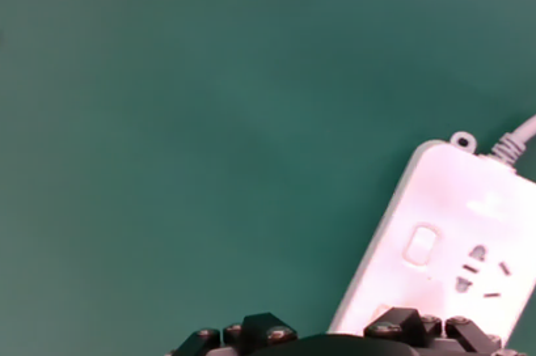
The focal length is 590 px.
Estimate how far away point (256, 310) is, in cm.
30.5
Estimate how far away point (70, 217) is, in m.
0.301
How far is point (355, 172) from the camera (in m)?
0.299
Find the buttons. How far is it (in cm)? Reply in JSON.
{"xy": [422, 245], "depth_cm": 27.6}
